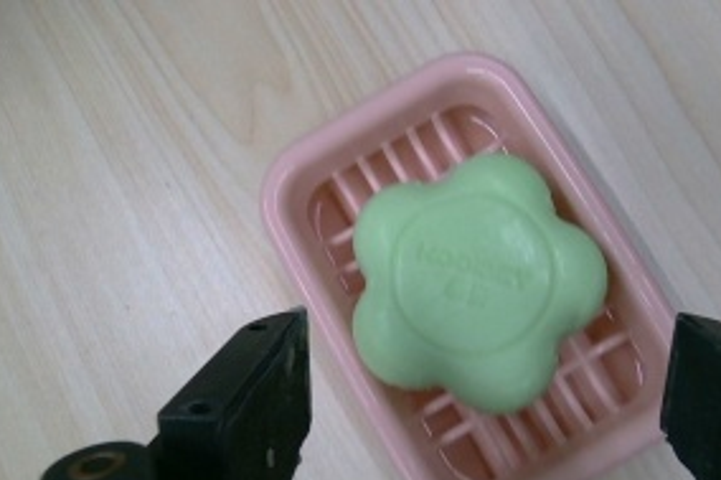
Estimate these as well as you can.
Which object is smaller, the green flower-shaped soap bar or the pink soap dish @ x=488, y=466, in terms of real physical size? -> green flower-shaped soap bar
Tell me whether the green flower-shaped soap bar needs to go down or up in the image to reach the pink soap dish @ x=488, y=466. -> down
